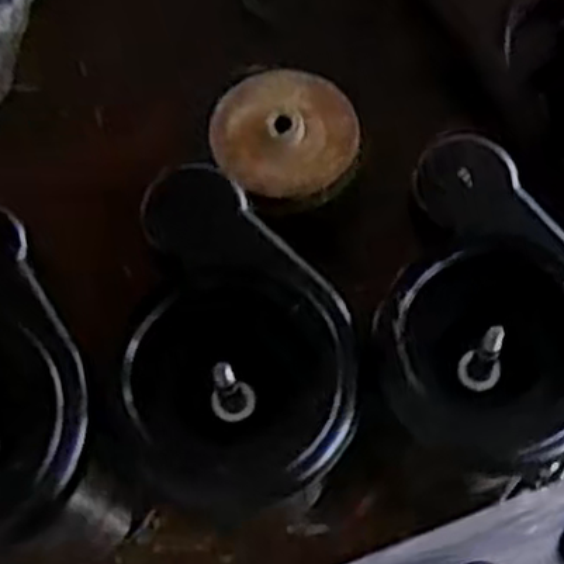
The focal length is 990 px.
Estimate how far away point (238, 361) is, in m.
0.465
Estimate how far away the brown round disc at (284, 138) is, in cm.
62.1
